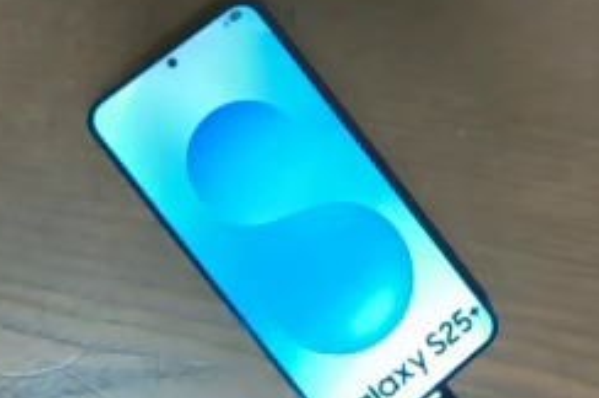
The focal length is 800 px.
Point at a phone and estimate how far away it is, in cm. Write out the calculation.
Pixel: (231, 138)
Opposite edges: (164, 52), (428, 391)
Size in pixels = sqrt((428 - 164)^2 + (391 - 52)^2) = 430 px
Physical size: about 15.5 cm
Distance = focal length * physical size / size in pixels = 800 * 15.5 / 430 = 28.8 cm
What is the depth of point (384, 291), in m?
0.290
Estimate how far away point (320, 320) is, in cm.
28.6
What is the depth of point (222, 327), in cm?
28.9
